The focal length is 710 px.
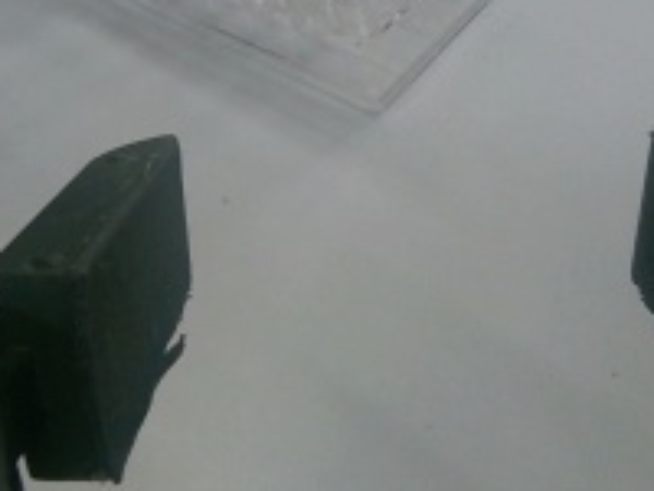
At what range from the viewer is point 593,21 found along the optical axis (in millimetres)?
254

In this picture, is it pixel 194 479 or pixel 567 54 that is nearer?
pixel 194 479

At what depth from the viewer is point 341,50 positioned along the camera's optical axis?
255 millimetres

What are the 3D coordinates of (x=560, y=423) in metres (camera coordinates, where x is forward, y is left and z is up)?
(0.177, -0.058, -0.044)

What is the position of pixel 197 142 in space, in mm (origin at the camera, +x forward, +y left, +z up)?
(249, 45, 36)

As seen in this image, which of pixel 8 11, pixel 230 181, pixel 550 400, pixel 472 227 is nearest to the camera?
pixel 550 400

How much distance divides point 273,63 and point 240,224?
0.074 meters

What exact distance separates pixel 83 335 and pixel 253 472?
12.1 cm

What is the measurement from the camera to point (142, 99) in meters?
0.266

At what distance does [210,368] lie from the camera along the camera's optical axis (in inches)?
7.90

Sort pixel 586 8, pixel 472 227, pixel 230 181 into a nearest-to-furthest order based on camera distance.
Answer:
pixel 472 227 → pixel 230 181 → pixel 586 8

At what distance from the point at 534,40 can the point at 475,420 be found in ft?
0.473

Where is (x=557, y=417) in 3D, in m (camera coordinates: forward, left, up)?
(0.178, -0.058, -0.043)

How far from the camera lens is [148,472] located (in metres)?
0.187

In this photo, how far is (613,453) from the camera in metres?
0.171

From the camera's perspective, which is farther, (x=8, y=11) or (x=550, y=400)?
(x=8, y=11)

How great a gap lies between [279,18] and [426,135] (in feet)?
0.237

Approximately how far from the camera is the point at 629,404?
0.177 m

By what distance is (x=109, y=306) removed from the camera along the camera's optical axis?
0.251 feet

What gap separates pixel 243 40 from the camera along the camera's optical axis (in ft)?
0.904

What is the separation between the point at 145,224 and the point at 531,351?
0.430 feet

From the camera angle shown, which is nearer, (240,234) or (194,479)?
(194,479)
